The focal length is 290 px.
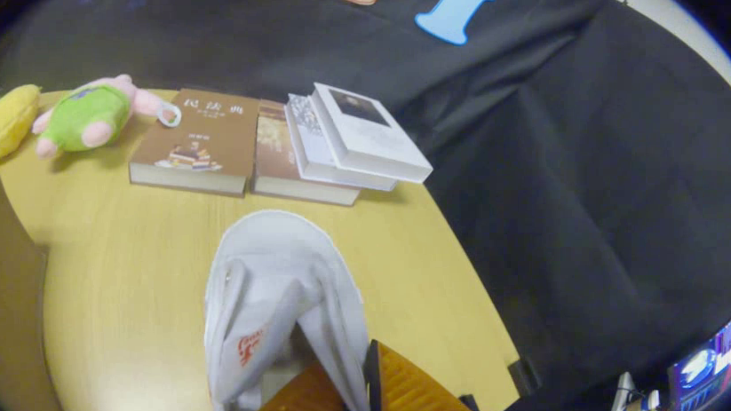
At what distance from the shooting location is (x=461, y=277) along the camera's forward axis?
47.8cm

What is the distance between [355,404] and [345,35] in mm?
824

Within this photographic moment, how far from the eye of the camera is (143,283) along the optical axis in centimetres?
23.8

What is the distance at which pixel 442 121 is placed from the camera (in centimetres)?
92.5

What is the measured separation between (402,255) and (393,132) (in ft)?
0.849

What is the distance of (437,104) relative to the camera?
870mm

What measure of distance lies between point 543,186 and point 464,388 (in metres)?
0.744

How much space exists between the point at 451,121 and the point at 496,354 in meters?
0.815

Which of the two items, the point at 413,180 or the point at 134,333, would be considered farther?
the point at 413,180

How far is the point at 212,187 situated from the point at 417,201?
0.397 meters

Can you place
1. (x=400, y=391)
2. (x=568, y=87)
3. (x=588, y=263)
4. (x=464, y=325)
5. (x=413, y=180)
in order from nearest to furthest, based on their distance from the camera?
(x=400, y=391) → (x=464, y=325) → (x=413, y=180) → (x=588, y=263) → (x=568, y=87)

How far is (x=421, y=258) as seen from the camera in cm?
47.1

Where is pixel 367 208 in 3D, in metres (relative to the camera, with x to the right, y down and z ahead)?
(0.003, 0.005, 0.508)

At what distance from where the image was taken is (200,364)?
208mm

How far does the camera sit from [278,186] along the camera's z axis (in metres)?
0.415

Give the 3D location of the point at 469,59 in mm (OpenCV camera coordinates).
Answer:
(315, -532, 757)

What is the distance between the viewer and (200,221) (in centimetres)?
33.2

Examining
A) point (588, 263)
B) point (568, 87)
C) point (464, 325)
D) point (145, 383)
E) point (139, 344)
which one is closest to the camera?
point (145, 383)

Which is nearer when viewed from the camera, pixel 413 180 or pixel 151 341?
pixel 151 341

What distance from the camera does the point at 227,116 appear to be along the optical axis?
0.464m

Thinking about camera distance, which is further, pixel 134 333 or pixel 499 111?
pixel 499 111

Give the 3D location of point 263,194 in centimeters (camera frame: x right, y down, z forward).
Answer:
(-15.1, -2.1, 41.5)

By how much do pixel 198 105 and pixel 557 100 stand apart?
1.029m
